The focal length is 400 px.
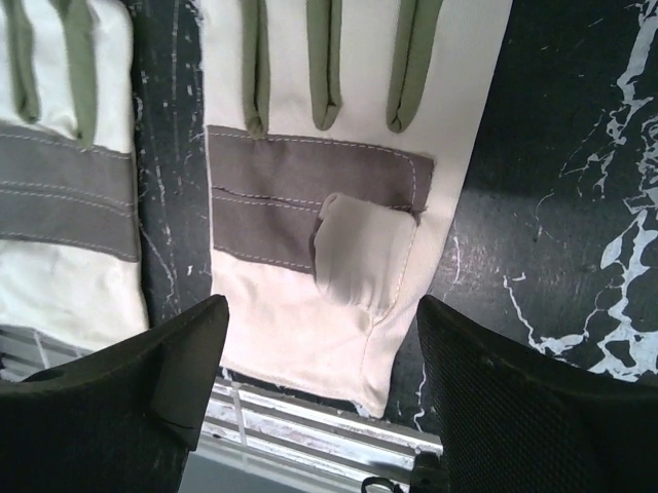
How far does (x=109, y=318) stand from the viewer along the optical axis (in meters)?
0.306

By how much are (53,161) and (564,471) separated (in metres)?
0.304

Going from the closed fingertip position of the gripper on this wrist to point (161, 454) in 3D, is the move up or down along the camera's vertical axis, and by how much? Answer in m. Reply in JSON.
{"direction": "down", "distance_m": 0.026}

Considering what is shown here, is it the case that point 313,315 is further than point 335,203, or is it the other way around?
point 313,315

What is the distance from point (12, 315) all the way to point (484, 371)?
1.226 feet

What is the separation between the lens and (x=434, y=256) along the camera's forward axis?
209mm

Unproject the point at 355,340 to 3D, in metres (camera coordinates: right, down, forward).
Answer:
(0.015, 0.052, 0.235)

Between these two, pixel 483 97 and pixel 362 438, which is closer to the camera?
pixel 483 97

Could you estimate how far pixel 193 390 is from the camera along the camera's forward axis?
0.363 ft

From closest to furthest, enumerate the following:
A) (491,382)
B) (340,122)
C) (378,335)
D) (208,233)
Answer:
1. (491,382)
2. (340,122)
3. (378,335)
4. (208,233)

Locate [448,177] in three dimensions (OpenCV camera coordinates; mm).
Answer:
(56, -35, 189)

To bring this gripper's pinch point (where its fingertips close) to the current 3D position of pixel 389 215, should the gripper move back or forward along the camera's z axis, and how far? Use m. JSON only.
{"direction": "forward", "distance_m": 0.042}

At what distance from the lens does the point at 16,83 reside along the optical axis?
0.236m

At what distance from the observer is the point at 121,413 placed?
0.238 ft

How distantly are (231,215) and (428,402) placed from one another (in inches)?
6.52

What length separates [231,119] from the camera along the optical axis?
21.0 cm

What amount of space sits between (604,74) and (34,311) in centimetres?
38.9

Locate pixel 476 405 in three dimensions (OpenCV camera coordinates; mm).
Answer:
(33, 35, 91)

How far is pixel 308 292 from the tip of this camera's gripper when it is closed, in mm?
91

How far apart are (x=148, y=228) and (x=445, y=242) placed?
19.0 cm

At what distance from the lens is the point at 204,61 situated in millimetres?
204

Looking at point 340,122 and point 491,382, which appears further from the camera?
point 340,122

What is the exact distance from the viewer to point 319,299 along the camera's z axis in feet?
0.785

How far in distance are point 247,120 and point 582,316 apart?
19.5cm

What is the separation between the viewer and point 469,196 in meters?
0.192

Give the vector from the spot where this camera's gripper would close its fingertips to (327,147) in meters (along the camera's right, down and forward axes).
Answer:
(0.001, -0.072, 0.053)

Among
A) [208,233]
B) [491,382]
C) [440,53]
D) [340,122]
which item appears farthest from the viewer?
[208,233]
